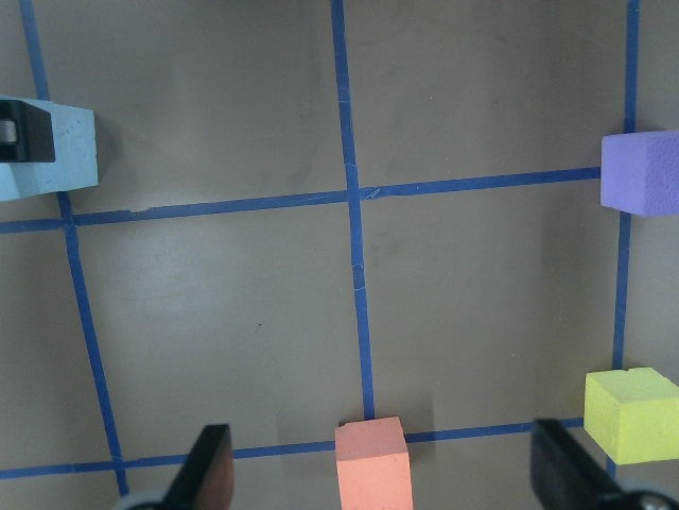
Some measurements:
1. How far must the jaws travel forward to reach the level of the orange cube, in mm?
238 mm
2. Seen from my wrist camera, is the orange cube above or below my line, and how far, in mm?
down by 142 mm
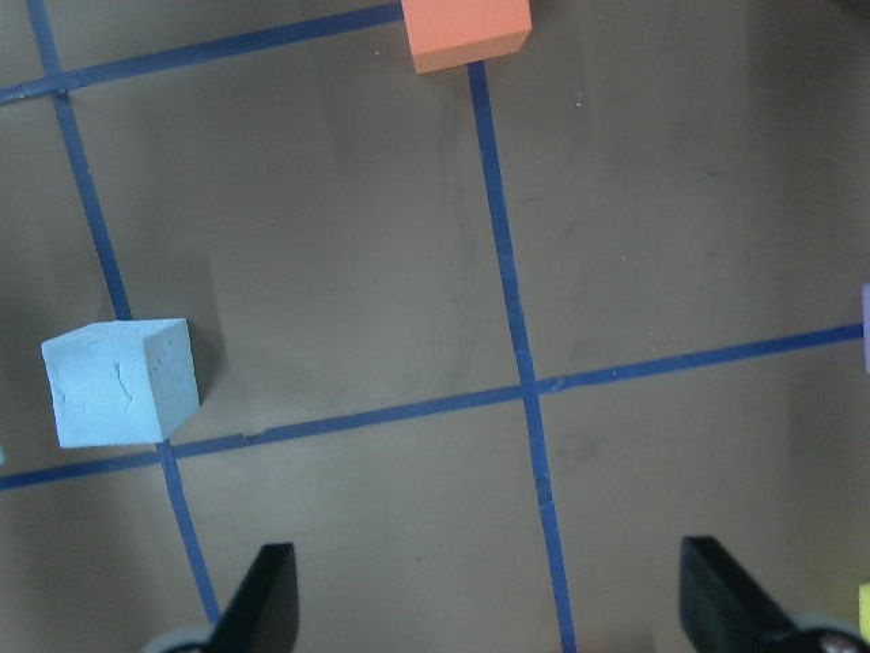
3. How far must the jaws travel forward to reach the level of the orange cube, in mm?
164 mm
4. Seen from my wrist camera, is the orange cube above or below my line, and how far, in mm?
up by 181 mm
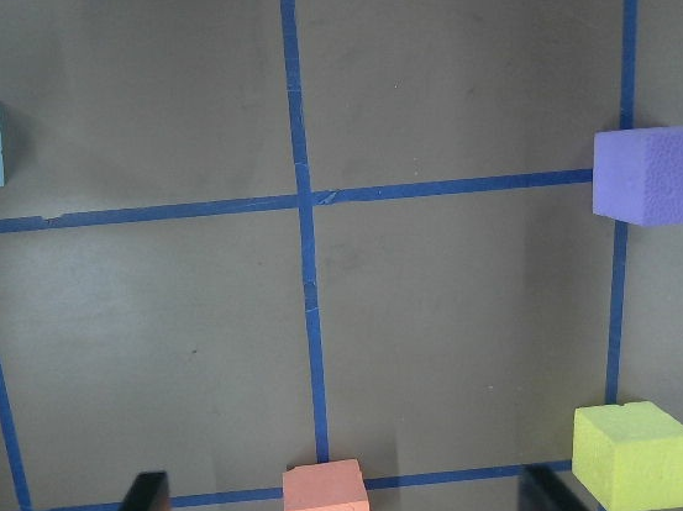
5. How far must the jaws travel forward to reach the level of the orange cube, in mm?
241 mm
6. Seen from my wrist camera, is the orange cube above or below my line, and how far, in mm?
down by 134 mm
